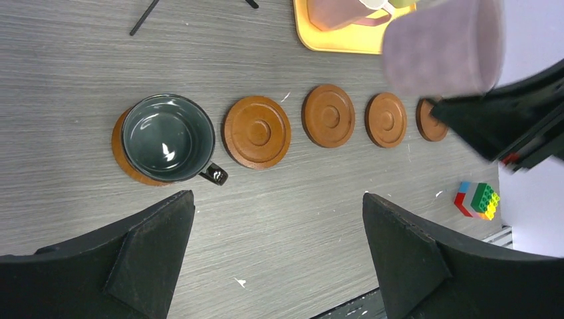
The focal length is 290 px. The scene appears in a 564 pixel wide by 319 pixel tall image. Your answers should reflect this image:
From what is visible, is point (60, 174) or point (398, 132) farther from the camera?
point (398, 132)

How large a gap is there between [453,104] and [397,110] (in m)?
0.29

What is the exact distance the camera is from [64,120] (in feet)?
1.06

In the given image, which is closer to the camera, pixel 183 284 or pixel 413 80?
pixel 413 80

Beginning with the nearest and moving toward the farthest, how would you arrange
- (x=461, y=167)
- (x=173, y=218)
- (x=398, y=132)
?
(x=173, y=218) → (x=398, y=132) → (x=461, y=167)

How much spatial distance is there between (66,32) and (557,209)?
1070 millimetres

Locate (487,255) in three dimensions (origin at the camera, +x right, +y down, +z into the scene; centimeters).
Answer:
(4.7, 2.1, 6.5)

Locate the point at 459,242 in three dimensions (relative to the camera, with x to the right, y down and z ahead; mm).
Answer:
(50, 23, 80)

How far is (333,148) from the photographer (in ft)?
1.68

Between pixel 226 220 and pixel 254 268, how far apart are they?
0.290 feet

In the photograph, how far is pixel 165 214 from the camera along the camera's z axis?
0.371 ft

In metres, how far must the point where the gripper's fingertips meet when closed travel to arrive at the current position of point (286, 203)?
0.32

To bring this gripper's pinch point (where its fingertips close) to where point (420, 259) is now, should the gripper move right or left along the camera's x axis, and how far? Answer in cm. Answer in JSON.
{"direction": "right", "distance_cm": 4.4}

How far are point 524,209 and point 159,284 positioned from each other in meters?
1.00

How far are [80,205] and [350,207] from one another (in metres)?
0.41

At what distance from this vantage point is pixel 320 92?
0.48m

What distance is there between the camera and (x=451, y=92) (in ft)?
0.86

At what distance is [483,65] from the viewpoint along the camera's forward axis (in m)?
0.28

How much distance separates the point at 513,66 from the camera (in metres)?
0.77

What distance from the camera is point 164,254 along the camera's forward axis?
112 mm

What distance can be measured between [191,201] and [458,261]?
12.0 cm

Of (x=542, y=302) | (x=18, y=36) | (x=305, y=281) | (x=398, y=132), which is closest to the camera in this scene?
(x=542, y=302)

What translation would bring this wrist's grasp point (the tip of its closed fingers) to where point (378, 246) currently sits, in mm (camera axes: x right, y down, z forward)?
(44, 19, -27)

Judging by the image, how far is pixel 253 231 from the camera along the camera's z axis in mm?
437

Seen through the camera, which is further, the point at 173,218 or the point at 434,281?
the point at 173,218

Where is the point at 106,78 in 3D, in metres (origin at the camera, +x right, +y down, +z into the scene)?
(-0.210, -0.100, 0.343)

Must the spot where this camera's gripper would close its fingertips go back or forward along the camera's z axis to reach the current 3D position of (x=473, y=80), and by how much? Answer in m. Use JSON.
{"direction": "forward", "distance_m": 0.088}
